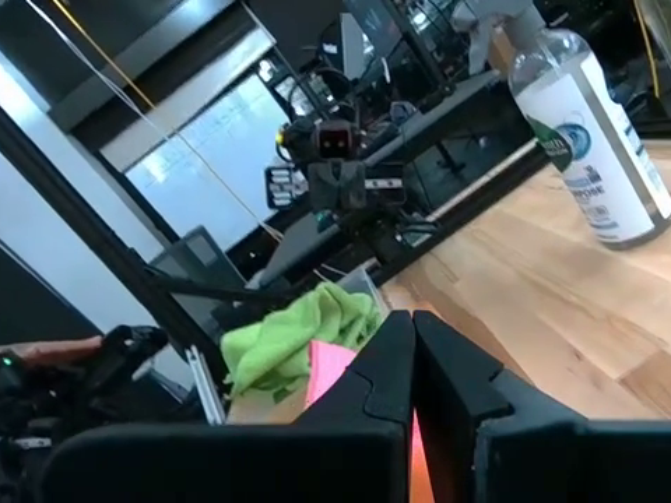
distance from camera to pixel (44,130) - 3.17 metres
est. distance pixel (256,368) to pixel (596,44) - 2.58 metres
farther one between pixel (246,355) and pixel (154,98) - pixel (154,98)
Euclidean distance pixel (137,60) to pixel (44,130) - 0.78 metres
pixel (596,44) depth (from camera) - 2.25 metres
